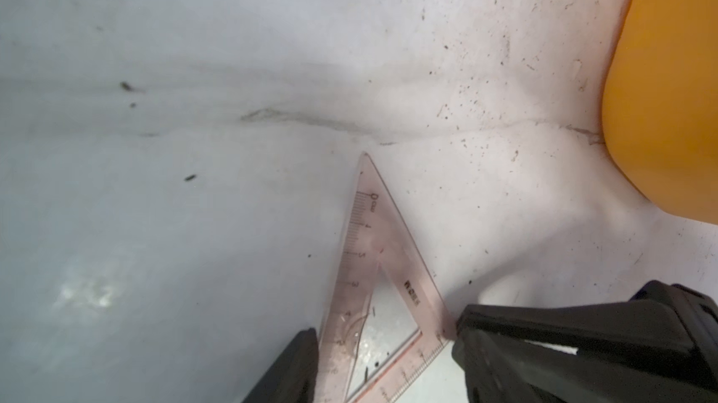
Centering the tool tip on the storage box near 678,92 calls for a sideways translation of 135 mm right.
Moving straight along its axis, the tool tip reaches the level of the pinkish set square near 390,262 after 24 mm.
To aim the arm at the pinkish set square near 390,262, jog it 2 mm left and 14 mm up.
